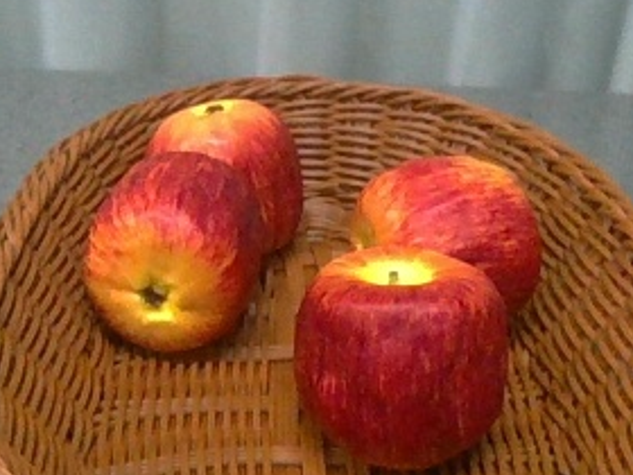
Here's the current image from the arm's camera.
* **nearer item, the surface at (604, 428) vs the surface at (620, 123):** the surface at (604, 428)
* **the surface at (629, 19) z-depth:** 672 millimeters
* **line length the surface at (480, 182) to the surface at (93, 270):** 144 millimeters
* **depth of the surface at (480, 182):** 338 millimeters
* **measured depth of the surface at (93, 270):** 320 millimeters
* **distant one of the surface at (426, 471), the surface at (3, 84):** the surface at (3, 84)
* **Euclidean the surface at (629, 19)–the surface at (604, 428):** 451 millimeters
